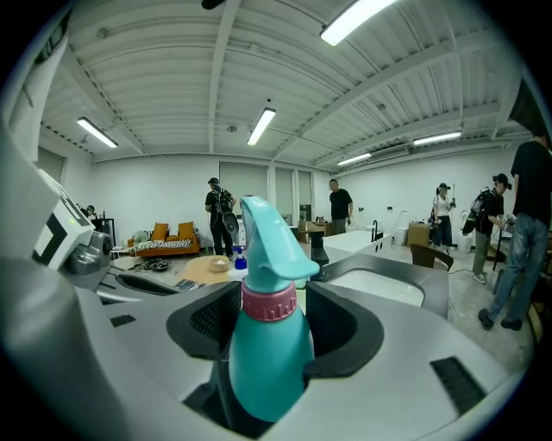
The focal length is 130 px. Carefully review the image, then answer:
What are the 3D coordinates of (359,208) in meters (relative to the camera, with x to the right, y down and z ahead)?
(3.001, -0.380, 4.183)

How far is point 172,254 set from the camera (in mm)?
2384

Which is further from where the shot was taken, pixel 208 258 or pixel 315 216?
pixel 315 216

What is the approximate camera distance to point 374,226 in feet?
5.164

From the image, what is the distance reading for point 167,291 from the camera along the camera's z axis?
0.106 m

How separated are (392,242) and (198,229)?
17.745ft

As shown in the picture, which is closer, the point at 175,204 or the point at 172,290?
the point at 172,290

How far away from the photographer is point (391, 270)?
1.389 feet

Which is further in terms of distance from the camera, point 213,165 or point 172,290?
point 213,165

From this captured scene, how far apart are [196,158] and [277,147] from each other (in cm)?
230.7

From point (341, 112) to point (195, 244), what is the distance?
13.411 ft

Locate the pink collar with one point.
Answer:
(259, 303)

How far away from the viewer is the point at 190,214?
10.037 feet

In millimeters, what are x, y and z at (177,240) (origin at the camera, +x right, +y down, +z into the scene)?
(-2332, 528, 2646)

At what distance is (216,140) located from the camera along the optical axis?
2797 mm

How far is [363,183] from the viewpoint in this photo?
3.928 metres

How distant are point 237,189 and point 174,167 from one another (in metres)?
1.861

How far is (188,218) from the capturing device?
3041mm

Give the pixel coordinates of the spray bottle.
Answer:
(263, 362)
